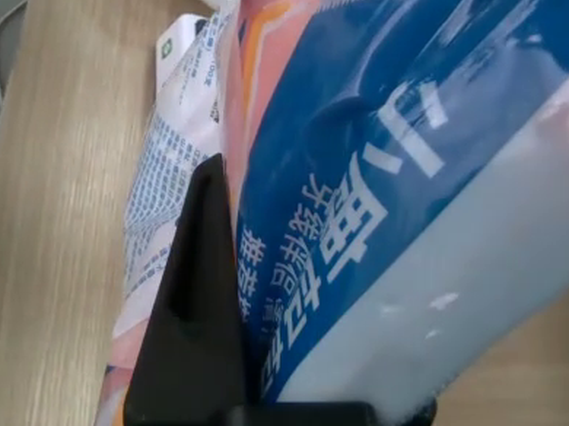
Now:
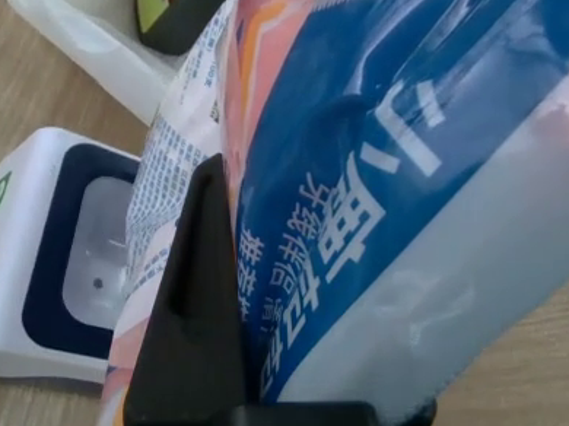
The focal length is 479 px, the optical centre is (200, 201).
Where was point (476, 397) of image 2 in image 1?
hidden
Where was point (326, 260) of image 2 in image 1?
on the gripper
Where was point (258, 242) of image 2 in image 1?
on the gripper
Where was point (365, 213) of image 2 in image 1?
on the gripper
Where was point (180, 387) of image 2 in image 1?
on the gripper
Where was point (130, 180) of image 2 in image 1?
hidden
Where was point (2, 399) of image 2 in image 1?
hidden
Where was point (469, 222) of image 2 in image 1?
on the gripper
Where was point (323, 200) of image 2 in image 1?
on the gripper
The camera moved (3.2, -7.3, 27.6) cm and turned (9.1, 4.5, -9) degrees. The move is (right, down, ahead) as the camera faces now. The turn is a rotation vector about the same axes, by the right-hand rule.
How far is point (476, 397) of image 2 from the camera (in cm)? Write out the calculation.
Same point in image 1: hidden, so can't triangulate
Depth by eye ≈ 32.3 cm
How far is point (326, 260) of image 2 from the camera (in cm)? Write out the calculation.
Same point in image 1: it moves with the camera, so can't triangulate
Depth by eye ≈ 6.5 cm
